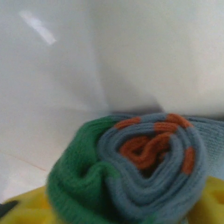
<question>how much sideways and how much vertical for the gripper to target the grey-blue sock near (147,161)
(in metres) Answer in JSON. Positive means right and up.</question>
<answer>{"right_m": 0.003, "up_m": 0.020}</answer>
